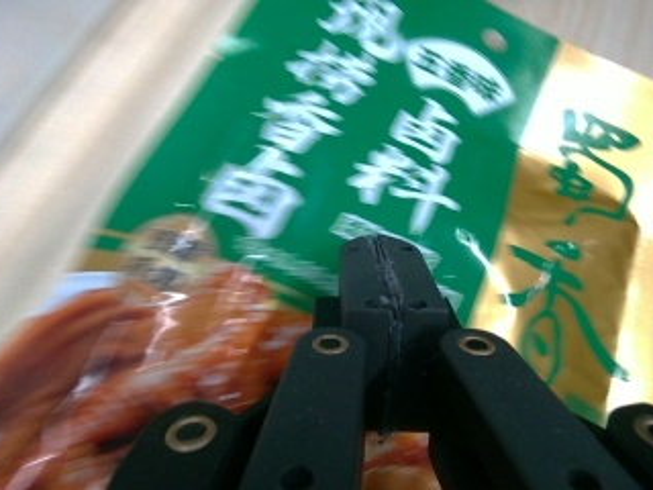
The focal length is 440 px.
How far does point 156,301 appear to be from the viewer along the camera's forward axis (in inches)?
4.64

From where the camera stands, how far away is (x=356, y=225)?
132 millimetres

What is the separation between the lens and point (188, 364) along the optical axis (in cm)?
11.2

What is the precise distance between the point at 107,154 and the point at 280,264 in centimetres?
6.5

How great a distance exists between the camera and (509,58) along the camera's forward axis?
16.2 cm

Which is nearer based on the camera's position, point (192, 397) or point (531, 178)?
point (192, 397)

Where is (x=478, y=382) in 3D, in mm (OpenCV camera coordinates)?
(21, 19, 62)

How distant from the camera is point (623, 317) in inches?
5.20

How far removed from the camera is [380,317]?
76mm

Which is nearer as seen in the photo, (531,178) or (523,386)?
(523,386)

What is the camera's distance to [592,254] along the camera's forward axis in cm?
13.7

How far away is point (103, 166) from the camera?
0.135m

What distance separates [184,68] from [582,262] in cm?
14.5

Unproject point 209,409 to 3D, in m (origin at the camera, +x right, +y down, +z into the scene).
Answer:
(-0.016, 0.023, 0.061)

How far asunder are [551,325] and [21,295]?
14.7cm

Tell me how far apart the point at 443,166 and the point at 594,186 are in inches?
2.12

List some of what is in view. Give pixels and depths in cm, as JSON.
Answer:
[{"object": "pouch", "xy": [394, 131], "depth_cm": 14.4}]
